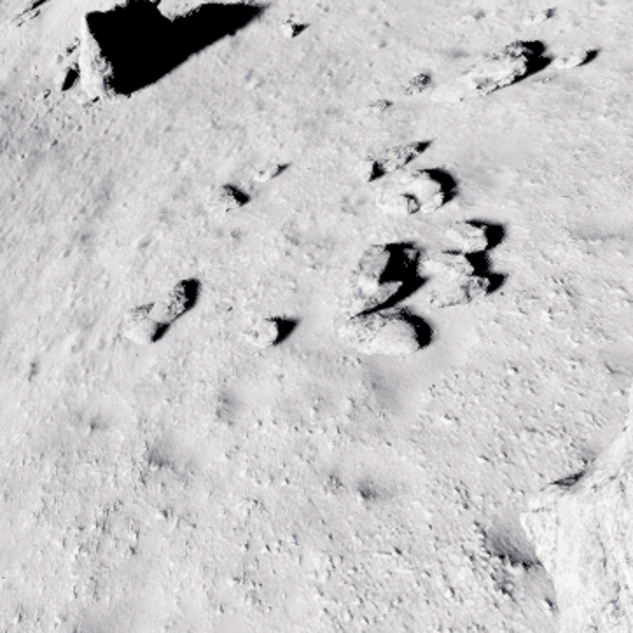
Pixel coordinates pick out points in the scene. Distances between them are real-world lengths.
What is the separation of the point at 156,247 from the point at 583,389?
7917mm

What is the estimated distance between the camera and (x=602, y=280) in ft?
21.6

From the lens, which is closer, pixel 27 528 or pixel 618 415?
pixel 618 415

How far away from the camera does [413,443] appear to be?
19.2 feet

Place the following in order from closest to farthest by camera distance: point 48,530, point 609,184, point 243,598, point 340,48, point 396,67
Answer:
point 243,598 → point 48,530 → point 609,184 → point 396,67 → point 340,48

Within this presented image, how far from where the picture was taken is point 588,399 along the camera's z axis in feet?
18.3

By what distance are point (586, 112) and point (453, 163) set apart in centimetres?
208

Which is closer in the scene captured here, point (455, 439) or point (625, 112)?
point (455, 439)

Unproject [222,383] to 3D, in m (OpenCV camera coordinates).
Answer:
(-1.29, 0.92, 7.48)

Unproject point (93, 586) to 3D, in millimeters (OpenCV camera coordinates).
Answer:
(-2450, 2959, 5854)

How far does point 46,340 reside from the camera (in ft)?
31.8

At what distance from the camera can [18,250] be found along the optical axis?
12.7m

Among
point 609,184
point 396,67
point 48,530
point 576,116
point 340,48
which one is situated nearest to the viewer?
point 48,530

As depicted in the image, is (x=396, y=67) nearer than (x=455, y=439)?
No

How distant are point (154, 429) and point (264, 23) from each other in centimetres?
1450

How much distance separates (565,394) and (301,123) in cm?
884

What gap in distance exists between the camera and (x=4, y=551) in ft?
21.6

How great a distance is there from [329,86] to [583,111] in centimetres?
612

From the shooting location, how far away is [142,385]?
26.3 feet

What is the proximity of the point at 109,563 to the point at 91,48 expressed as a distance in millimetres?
15125

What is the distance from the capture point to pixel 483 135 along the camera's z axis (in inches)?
380

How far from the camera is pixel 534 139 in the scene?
29.8 ft

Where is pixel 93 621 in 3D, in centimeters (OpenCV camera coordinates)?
(-233, 318, 555)
